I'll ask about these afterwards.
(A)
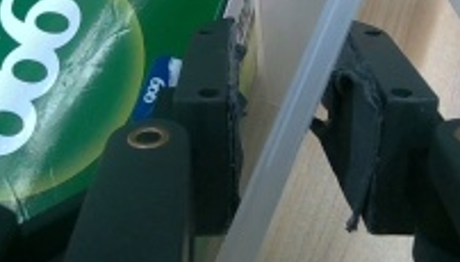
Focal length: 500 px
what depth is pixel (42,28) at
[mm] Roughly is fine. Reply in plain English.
108 millimeters, roughly.

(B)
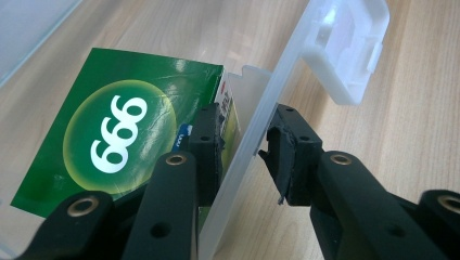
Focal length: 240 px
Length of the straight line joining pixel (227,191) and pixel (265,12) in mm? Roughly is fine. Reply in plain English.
It's about 199 millimeters.

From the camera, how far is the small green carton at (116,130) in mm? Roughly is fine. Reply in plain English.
Close to 109 millimeters.

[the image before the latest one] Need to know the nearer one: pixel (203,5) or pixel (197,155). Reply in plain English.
Pixel (197,155) is in front.

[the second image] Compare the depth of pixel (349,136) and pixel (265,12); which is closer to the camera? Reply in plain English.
Pixel (349,136).

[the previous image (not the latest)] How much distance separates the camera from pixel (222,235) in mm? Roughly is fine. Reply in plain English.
Its depth is about 88 millimeters.

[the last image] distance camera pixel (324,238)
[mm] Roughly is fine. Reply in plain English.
68 millimeters from the camera.

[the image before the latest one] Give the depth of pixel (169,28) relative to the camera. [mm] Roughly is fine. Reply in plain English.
107 millimeters.

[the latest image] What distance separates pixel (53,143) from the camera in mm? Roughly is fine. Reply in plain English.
It's roughly 111 millimeters from the lens.

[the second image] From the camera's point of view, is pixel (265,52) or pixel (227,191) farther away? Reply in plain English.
Pixel (265,52) is deeper.

